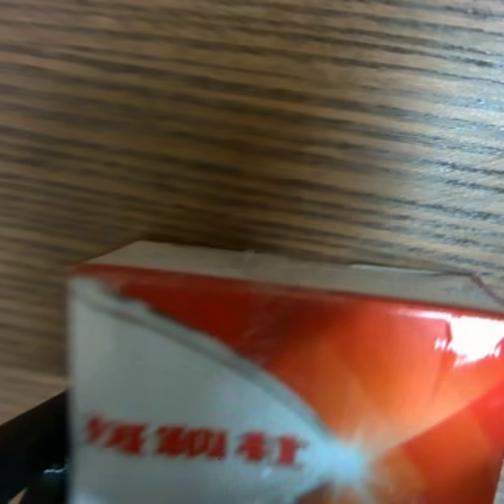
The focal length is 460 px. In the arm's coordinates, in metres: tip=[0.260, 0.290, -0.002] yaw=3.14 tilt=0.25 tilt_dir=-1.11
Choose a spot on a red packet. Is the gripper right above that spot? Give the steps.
Red packet: pixel (289, 380)
Where the gripper would land: (296, 413)
Offset right in the image ≈ 0.002 m
Offset up in the image ≈ 0.020 m
Image right, in the arm's axes = (cos(yaw), sin(yaw)) = (cos(3.14), sin(3.14)) = (-1.000, 0.002)
Image up, in the arm's axes = (-sin(yaw), cos(yaw)) = (-0.002, -1.000)
Move = offset right × image right + offset up × image up = 0.002 × (-1.000, 0.002) + 0.020 × (-0.002, -1.000) = (-0.002, -0.020) m
New position = tip + move = (0.260, 0.290) + (-0.002, -0.020) = (0.258, 0.270) m
Length of the move = √((-0.002)² + (-0.020)²) = 0.02010 m
Lined up (within 0.02 m)? 0.02010 ≥ 0.02, so no
